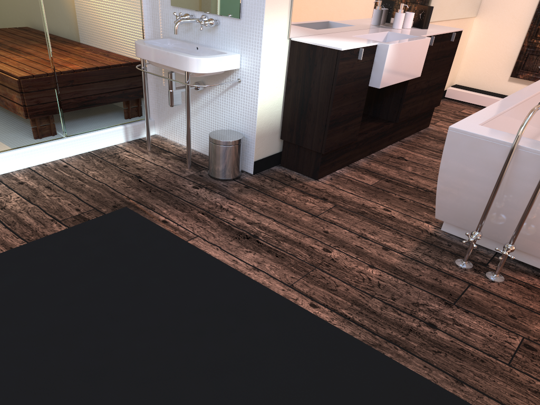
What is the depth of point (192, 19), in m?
2.712
